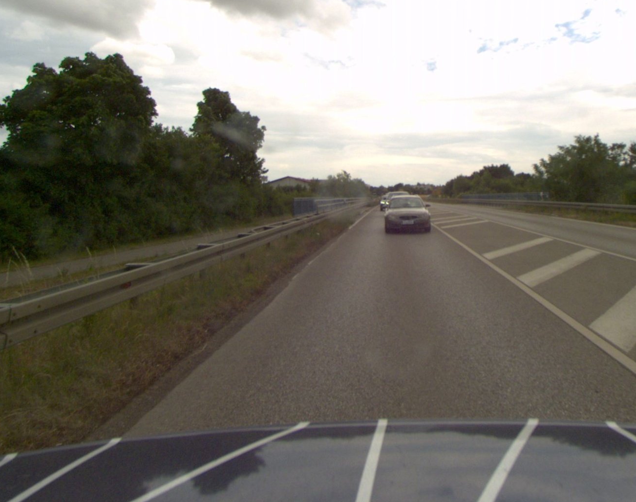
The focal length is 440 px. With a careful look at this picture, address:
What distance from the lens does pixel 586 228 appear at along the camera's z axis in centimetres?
1584

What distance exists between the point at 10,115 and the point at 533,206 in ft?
87.0

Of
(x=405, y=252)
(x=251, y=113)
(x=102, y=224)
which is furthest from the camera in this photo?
(x=251, y=113)

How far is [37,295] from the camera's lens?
10748 mm

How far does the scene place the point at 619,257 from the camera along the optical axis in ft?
30.5

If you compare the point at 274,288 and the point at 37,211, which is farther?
the point at 37,211

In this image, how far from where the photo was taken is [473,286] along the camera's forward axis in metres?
7.48

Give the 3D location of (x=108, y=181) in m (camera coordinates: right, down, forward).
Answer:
(-8.46, -2.98, 19.79)

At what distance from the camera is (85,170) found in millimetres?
20198

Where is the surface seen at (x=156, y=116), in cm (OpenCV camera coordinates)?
(-626, -539, 1836)

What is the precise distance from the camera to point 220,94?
82.1 ft

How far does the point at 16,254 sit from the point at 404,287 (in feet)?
43.9

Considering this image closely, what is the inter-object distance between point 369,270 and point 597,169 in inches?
915

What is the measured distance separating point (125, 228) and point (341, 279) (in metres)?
11.9

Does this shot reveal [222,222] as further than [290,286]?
Yes

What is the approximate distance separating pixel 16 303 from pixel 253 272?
201 inches

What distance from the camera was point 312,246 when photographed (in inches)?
496

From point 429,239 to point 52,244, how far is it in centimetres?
1227

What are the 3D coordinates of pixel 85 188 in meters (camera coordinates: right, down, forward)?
(-8.11, -2.34, 17.25)

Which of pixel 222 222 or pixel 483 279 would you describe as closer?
pixel 483 279

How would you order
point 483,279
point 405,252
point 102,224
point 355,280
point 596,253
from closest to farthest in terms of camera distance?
point 483,279 < point 355,280 < point 596,253 < point 405,252 < point 102,224

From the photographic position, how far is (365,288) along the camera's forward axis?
7.83 meters

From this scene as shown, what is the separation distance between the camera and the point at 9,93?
1642 centimetres
